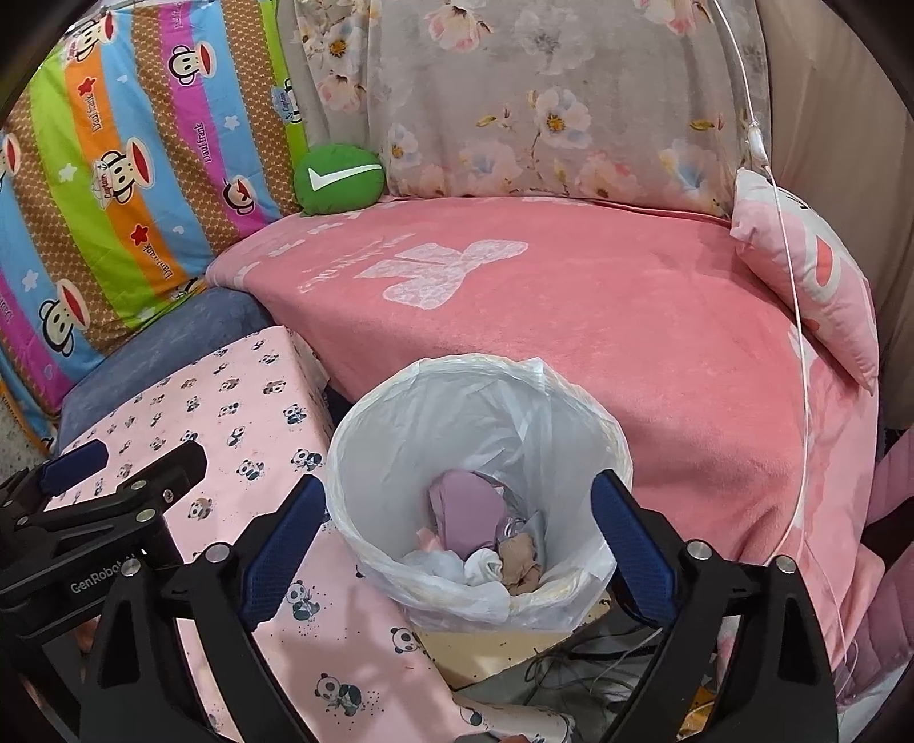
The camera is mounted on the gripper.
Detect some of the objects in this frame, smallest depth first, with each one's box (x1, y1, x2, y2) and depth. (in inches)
pink panda print cloth: [51, 326, 571, 743], 7.2 in
brown crumpled tissue: [498, 533, 542, 596], 13.1 in
pink blanket: [207, 198, 883, 665], 14.8 in
white lined trash bin: [326, 354, 632, 632], 15.0 in
purple crumpled item: [428, 470, 507, 561], 16.4 in
green round pillow: [294, 144, 386, 215], 42.3 in

